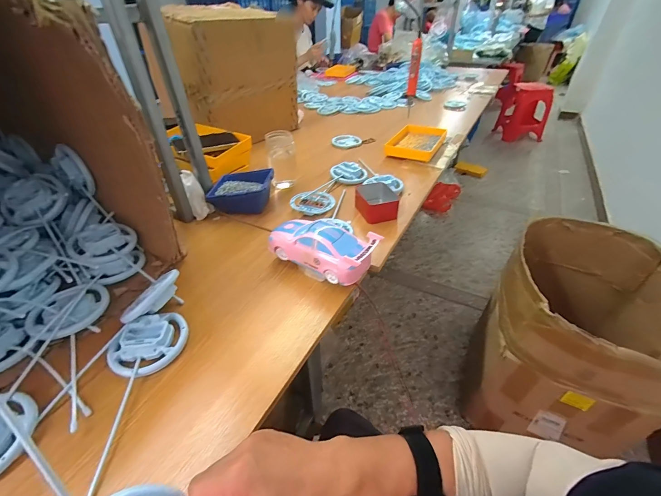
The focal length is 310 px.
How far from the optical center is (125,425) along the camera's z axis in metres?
0.372

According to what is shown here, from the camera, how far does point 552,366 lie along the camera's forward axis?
74.8 cm

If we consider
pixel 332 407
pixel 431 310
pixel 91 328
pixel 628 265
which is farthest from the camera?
pixel 431 310

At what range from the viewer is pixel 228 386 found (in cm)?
41.5

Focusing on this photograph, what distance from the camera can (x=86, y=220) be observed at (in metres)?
0.604

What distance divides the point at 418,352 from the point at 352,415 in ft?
2.211

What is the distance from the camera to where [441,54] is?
181.6 cm

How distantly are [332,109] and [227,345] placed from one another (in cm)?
117.2

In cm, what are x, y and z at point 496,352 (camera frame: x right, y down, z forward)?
(45.9, 28.8, 84.4)

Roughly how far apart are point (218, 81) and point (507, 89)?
215.0 cm

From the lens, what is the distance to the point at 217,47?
2.730ft

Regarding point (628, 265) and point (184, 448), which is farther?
point (628, 265)

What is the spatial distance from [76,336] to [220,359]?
0.733 ft

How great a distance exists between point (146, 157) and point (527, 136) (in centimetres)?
248.2

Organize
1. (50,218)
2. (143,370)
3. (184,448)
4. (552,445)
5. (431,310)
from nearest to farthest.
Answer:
(552,445) → (184,448) → (143,370) → (50,218) → (431,310)

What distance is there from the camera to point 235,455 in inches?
9.91

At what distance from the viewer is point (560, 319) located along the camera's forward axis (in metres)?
0.667

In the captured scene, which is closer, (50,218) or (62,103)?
(62,103)

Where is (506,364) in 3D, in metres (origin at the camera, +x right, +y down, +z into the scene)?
(0.477, 0.316, 0.828)

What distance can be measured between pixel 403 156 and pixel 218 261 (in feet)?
1.989

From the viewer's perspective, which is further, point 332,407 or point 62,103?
point 332,407

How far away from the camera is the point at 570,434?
32.75 inches

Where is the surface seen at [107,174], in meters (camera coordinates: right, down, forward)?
(-0.415, -0.137, 0.569)
